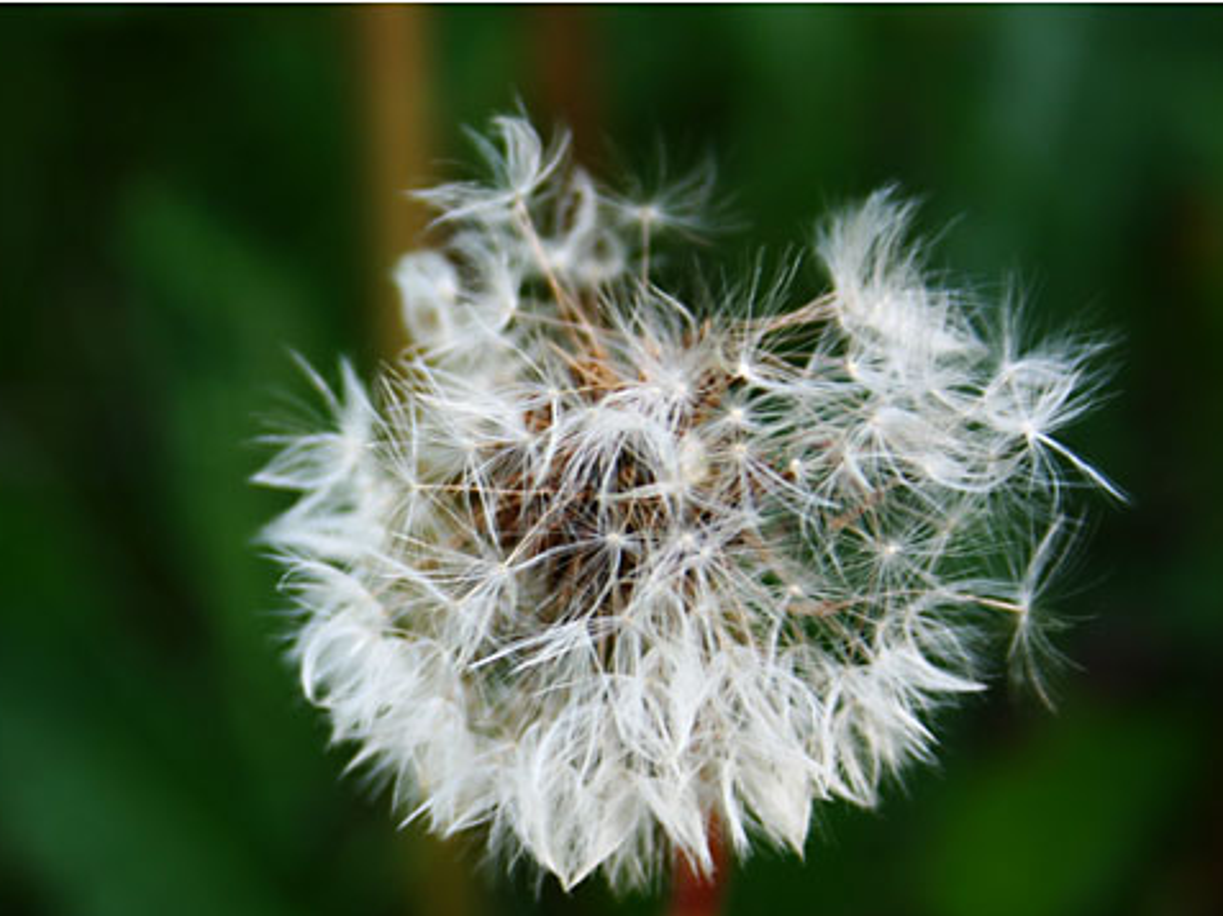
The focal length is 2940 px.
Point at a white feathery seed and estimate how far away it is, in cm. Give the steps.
Position in the image: (667, 527)
Opposite edges: (291, 588), (1067, 450)
Apparent size = sqrt((1067 - 291)**2 + (588 - 450)**2) = 788 px
True size ~ 3.8 cm
Depth = focal length * true size / apparent size = 2940 * 3.8 / 788 = 14.2 cm
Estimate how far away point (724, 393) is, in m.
0.142
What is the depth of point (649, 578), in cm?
13.7
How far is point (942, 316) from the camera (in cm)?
14.5
